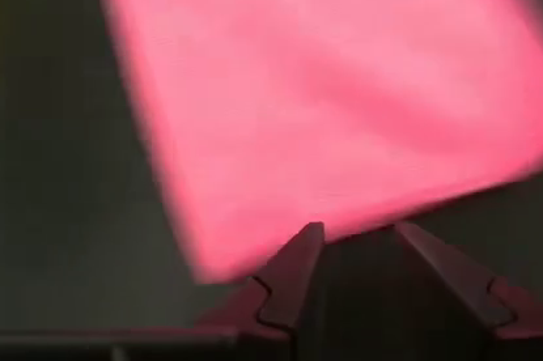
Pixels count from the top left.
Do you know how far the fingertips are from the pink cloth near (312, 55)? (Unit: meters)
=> About 0.084 meters from the pink cloth near (312, 55).
